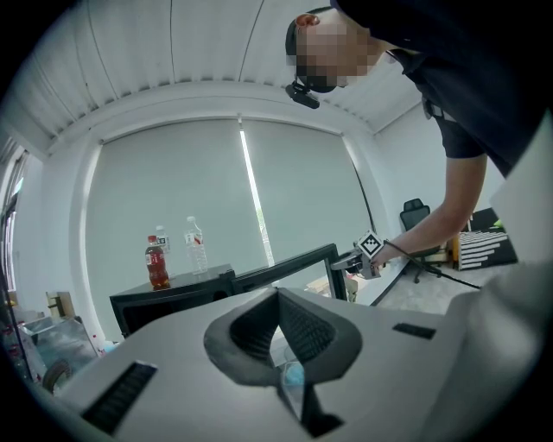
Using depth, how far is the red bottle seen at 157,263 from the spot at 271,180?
About 1151mm
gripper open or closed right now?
Open, at least partly
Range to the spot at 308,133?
About 1618mm
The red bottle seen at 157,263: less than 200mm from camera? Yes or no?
No
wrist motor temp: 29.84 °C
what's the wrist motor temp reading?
The wrist motor temp is 29.84 °C.
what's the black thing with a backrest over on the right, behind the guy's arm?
It's an office chair.
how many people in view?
Just one
